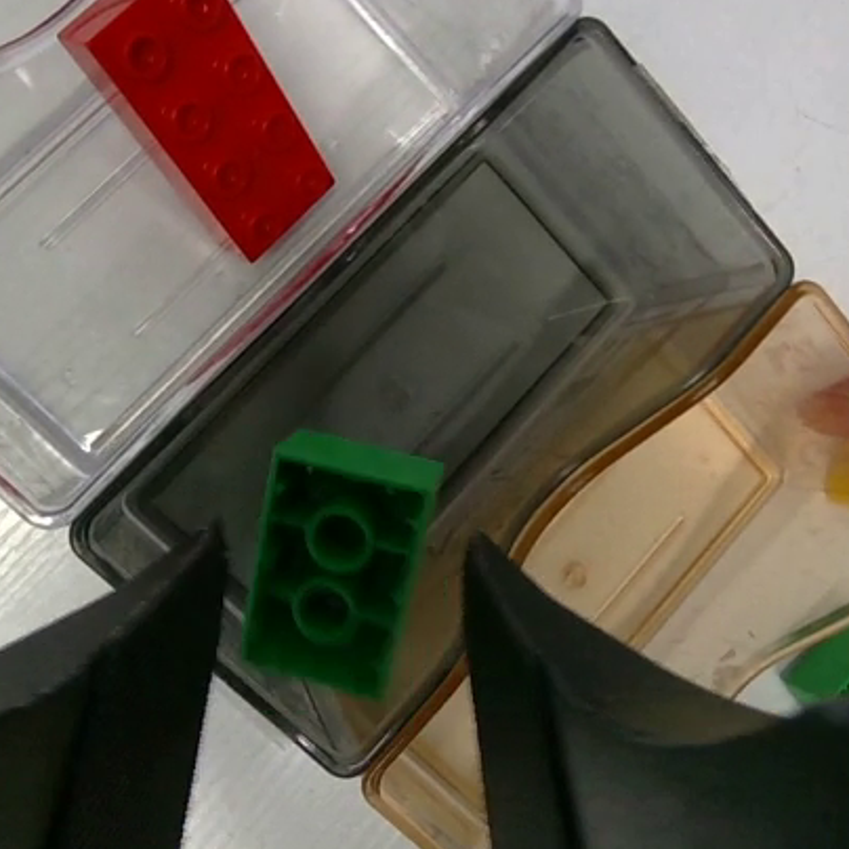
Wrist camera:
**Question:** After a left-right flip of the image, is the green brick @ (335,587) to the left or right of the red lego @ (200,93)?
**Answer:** Left

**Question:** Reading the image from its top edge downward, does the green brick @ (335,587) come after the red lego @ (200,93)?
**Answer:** Yes

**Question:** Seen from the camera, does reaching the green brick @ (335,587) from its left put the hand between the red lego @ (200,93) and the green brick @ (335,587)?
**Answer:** Yes

